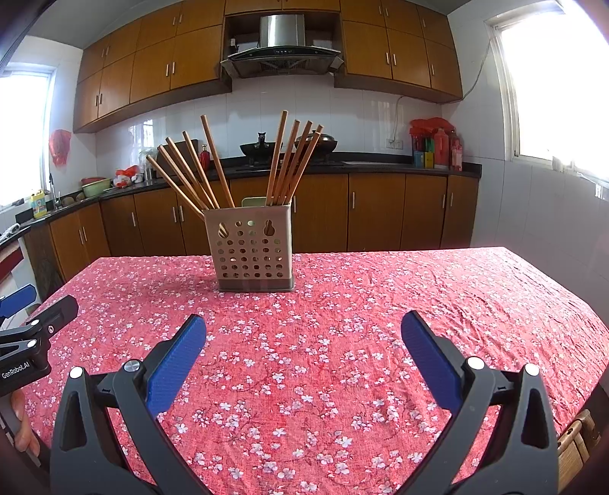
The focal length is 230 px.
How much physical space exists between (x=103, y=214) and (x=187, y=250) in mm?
831

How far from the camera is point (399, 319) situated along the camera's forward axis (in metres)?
0.297

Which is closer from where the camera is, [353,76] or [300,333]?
[300,333]

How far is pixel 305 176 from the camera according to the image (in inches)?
55.60

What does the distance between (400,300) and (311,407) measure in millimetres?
227

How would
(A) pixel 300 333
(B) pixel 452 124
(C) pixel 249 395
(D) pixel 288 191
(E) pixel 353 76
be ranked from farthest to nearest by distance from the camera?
(B) pixel 452 124
(E) pixel 353 76
(D) pixel 288 191
(A) pixel 300 333
(C) pixel 249 395

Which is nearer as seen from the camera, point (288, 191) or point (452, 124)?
point (288, 191)

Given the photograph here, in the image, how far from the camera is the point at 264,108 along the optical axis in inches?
67.31

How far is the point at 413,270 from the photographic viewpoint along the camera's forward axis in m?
0.431

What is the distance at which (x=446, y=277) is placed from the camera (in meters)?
0.399

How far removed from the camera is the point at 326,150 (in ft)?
5.140

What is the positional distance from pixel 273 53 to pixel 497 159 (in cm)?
179.4

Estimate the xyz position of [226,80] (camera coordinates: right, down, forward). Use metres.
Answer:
(-0.608, -1.311, 1.435)

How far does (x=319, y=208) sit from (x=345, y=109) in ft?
3.309

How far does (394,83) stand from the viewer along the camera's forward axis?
1418 millimetres

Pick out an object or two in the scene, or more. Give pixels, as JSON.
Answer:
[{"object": "wicker chair", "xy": [575, 442]}]

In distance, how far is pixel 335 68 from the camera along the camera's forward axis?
1506 millimetres

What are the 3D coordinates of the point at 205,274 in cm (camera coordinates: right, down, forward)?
(-19.4, 5.3, 43.4)
